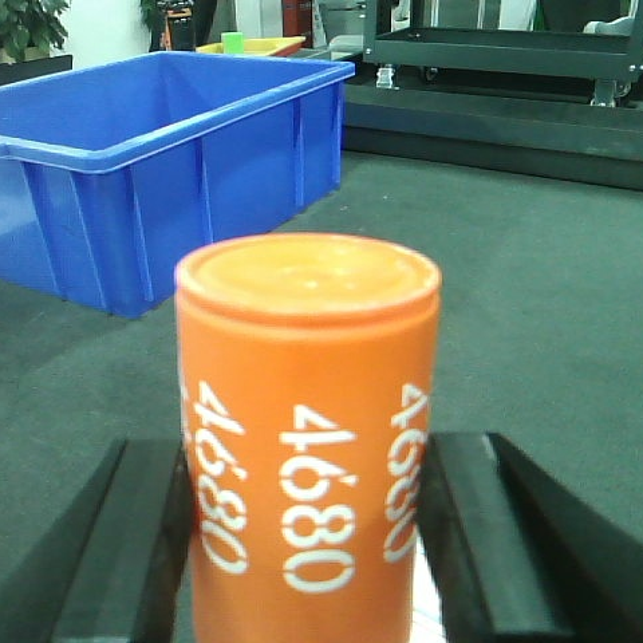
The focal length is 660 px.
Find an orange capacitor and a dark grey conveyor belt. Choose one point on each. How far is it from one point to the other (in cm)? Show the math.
Orange capacitor: pixel (308, 390), depth ≈ 9.0 cm
Dark grey conveyor belt: pixel (565, 294), depth ≈ 66.3 cm
Gap across the image ≈ 26.5 cm
Depth gap = 66.3 - 9.0 = 57.3 cm
Total distance = √(gap across the image² + depth gap²) = √(26.5² + 57.3²) = 63.1 cm
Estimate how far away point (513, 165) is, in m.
0.950
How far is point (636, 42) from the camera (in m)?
1.348
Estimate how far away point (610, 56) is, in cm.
135.1
